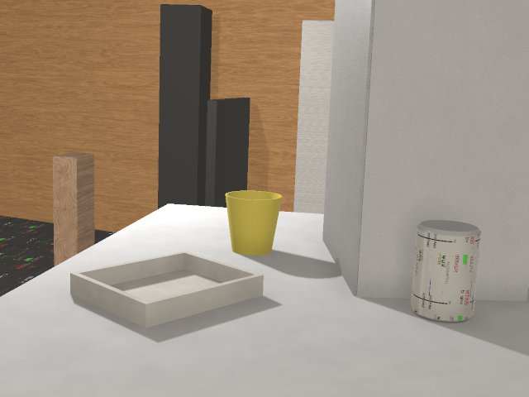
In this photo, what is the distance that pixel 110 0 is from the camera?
4367mm

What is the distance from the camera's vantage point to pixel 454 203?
86.8cm

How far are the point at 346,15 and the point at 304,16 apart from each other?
294.2 cm

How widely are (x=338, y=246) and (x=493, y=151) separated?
10.88 inches

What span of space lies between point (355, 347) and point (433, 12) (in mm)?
413

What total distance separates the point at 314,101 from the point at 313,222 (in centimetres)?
217.0

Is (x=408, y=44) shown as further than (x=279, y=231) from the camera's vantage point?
No

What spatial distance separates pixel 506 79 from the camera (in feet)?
2.772

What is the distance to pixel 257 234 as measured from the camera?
1066 mm

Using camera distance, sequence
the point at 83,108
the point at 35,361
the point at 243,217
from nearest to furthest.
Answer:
the point at 35,361 → the point at 243,217 → the point at 83,108

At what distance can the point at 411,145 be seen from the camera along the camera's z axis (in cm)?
85.4

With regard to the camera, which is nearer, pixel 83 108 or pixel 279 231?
pixel 279 231

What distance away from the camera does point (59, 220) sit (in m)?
2.995

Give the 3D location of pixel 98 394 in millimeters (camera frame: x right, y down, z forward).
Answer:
(-142, 168, 584)

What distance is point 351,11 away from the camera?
971 mm

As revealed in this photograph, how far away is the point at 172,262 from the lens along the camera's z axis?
955mm

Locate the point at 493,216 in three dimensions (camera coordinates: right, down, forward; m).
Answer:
(0.294, 0.023, 0.873)

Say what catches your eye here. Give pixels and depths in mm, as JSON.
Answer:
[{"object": "cup", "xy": [252, 221], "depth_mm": 1058}]
